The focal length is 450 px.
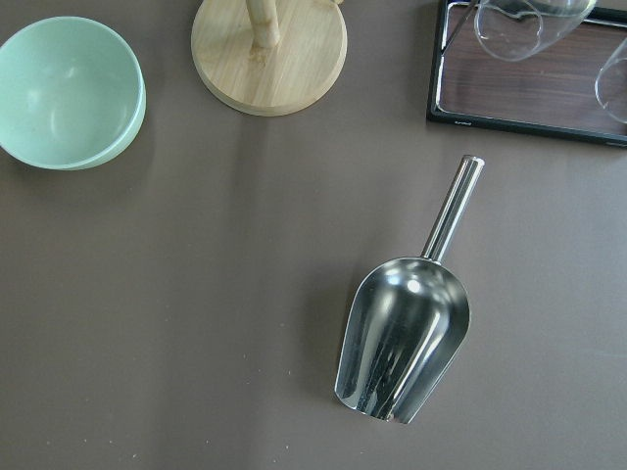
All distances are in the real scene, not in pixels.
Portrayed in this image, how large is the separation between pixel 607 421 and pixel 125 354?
0.435 metres

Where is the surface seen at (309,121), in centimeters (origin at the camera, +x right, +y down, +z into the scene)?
(-0.5, -10.7, 43.4)

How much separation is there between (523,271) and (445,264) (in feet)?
0.239

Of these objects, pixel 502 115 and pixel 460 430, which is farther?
pixel 502 115

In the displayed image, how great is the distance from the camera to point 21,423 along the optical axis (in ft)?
1.303

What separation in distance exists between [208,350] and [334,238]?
0.152 meters

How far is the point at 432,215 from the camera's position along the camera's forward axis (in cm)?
42.4

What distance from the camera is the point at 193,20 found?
44.5 centimetres

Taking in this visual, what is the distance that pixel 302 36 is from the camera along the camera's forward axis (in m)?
0.432

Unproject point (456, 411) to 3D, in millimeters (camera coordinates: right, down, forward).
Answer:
(126, 158, 402)

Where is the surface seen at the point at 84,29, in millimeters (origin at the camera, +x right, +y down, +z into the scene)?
(-198, -176, 389)

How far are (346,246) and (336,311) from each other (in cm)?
6.1

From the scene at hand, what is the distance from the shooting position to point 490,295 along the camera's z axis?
1.363ft

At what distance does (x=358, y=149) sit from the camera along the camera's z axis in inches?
16.99

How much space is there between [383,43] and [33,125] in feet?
1.098

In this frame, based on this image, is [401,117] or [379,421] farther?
[401,117]

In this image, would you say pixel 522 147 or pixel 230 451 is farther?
pixel 522 147

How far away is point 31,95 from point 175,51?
0.444ft

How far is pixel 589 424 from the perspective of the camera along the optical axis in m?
0.402

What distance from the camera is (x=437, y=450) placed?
398 millimetres

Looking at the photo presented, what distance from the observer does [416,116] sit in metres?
0.436
